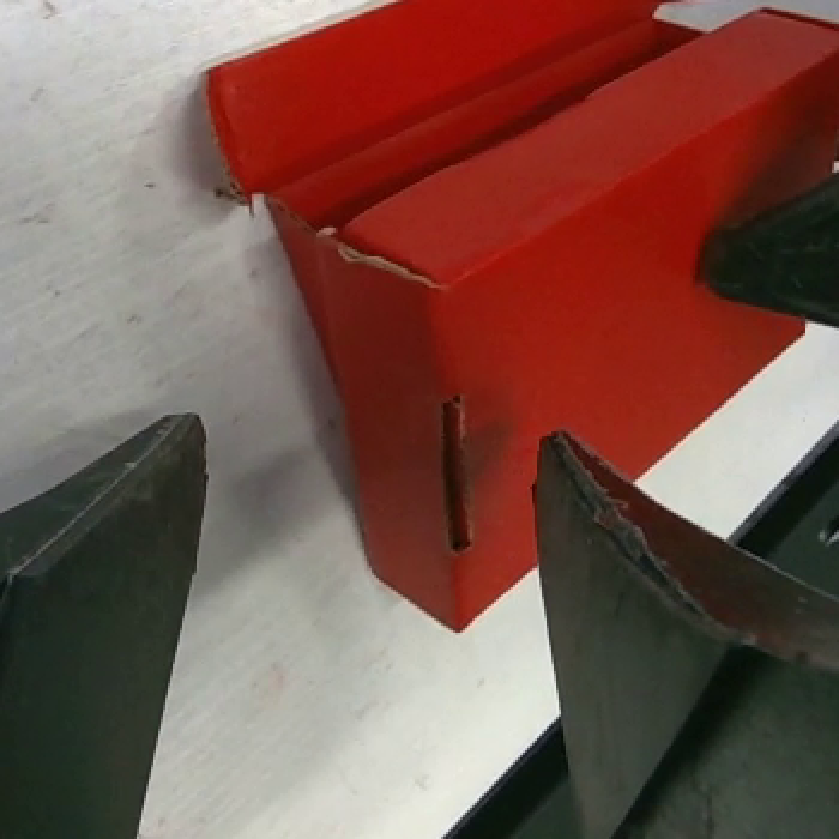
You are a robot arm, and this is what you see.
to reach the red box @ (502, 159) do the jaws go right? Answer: Yes.
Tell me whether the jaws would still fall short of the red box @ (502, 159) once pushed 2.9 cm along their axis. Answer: Yes.
